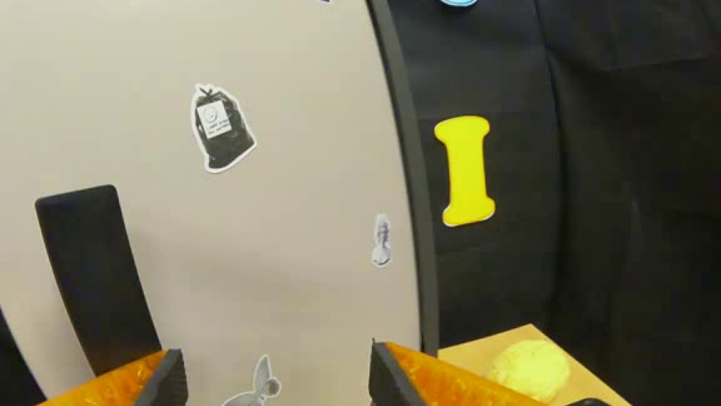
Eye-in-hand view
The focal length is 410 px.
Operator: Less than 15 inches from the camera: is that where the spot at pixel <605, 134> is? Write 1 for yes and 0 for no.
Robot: 0
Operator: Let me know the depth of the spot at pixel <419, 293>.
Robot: Roughly 15.1 inches.
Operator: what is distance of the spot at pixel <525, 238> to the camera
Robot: Roughly 37.6 inches.
